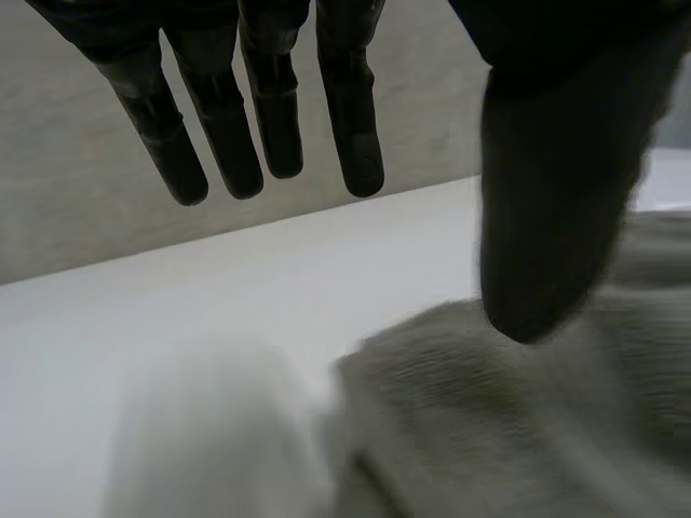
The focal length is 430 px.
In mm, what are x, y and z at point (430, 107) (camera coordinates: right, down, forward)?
(140, -259, 705)

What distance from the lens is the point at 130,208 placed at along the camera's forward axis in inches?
22.48

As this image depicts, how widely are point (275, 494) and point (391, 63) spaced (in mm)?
616

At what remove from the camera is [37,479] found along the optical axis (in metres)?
0.26

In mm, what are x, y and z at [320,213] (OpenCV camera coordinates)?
(-41, -78, 665)

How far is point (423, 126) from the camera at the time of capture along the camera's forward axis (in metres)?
0.71

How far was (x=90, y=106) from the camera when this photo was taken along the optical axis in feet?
1.70

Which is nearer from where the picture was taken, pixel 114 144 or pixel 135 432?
pixel 135 432

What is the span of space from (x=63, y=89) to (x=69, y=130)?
1.85 inches

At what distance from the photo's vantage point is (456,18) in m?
0.68

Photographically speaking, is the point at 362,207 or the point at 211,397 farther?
the point at 362,207

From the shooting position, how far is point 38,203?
528 millimetres

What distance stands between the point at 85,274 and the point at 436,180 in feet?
1.84

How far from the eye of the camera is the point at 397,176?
720 millimetres

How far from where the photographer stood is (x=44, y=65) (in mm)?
490

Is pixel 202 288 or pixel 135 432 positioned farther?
pixel 202 288

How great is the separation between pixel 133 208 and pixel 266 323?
305mm

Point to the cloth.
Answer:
(498, 433)
